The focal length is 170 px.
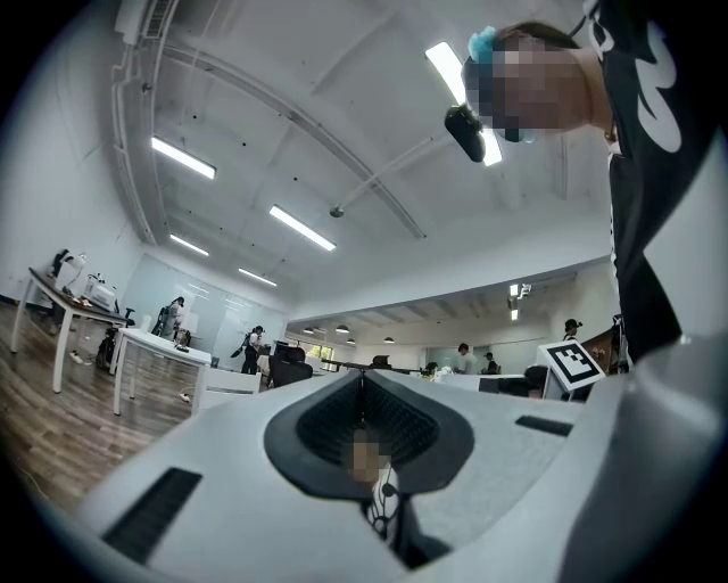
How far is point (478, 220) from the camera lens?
94.50 inches

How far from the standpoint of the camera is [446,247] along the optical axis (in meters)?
2.683

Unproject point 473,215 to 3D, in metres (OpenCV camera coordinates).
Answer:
(1.884, -1.224, 2.476)

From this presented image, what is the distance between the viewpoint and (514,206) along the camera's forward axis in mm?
2090

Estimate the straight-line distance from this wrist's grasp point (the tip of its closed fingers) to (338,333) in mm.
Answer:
6455

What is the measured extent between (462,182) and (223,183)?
13.813 ft

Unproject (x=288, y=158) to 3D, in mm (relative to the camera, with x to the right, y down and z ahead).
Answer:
(-1124, -1975, 2136)

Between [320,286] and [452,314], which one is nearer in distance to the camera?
[320,286]

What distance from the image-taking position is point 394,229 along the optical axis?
129.62 inches

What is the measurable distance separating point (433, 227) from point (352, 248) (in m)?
1.979

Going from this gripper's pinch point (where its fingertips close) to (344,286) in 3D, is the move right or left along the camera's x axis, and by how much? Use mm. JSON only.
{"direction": "left", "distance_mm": 463}

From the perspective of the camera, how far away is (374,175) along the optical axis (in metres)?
1.791

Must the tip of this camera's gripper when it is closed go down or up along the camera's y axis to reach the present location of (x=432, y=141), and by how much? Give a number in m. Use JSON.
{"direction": "up", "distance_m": 1.750}

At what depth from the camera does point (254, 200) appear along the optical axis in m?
2.936

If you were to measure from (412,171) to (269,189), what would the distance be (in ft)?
8.210

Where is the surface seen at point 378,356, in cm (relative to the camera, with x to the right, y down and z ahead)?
(26.9, 115.5, 275.2)

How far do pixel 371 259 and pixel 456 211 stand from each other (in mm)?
2061

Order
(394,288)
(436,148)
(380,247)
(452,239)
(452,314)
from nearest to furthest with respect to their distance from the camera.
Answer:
(436,148), (452,239), (394,288), (380,247), (452,314)

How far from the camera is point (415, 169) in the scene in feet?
6.598

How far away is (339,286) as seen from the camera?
4447mm

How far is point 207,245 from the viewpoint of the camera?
13.411 ft

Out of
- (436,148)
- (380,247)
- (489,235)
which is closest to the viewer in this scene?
(436,148)

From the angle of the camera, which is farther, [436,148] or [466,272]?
[466,272]

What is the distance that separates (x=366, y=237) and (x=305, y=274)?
117.28 inches

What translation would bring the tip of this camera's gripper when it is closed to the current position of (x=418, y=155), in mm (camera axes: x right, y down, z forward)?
(679, -1687, 1637)

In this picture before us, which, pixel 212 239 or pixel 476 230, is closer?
pixel 476 230

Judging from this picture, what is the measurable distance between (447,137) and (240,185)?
3.468m
